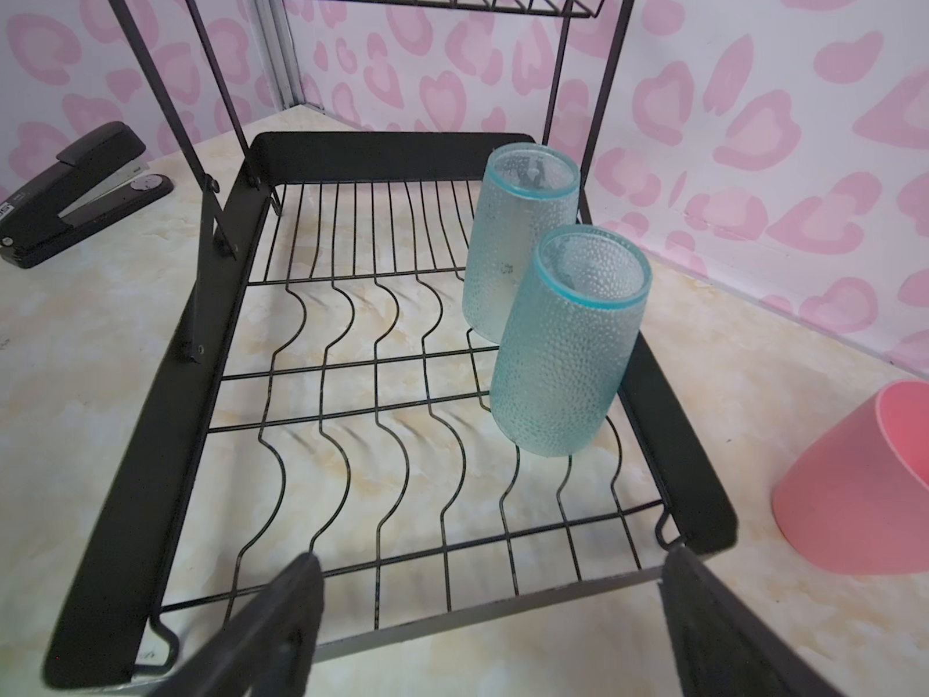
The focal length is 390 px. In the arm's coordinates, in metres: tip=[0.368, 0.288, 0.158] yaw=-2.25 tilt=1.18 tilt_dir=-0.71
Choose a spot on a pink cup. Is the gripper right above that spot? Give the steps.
Pink cup: pixel (920, 489)
Going straight down, the gripper lands at: (466, 648)
Offset right in the picture ≈ 0.200 m
Offset up in the picture ≈ 0.044 m
Picture right, in the arm's axes = (cos(yaw), sin(yaw)) = (cos(-2.25), sin(-2.25)) = (-0.628, -0.778)
Picture up, in the arm's axes = (-sin(yaw), cos(yaw)) = (0.778, -0.628)
Move = offset right × picture right + offset up × picture up = 0.200 × (-0.628, -0.778) + 0.044 × (0.778, -0.628) = (-0.091, -0.183) m
Goal = tip + move = (0.368, 0.288) + (-0.091, -0.183) = (0.277, 0.105) m
Length of the move = √((-0.091)² + (-0.183)²) = 0.204 m
Lined up (within 0.02 m)? 0.204 ≥ 0.02, so no
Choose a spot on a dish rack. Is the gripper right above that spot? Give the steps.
Dish rack: pixel (324, 301)
Going straight down, the gripper lands at: (466, 648)
Offset right in the picture ≈ -0.123 m
Offset up in the picture ≈ 0.216 m
Picture right, in the arm's axes = (cos(yaw), sin(yaw)) = (cos(-2.25), sin(-2.25)) = (-0.628, -0.778)
Picture up, in the arm's axes = (-sin(yaw), cos(yaw)) = (0.778, -0.628)
Move = offset right × picture right + offset up × picture up = -0.123 × (-0.628, -0.778) + 0.216 × (0.778, -0.628) = (0.245, -0.040) m
Goal = tip + move = (0.368, 0.288) + (0.245, -0.040) = (0.613, 0.248) m
Length of the move = √(0.245² + (-0.040)²) = 0.248 m
Lined up (within 0.02 m)? 0.248 ≥ 0.02, so no
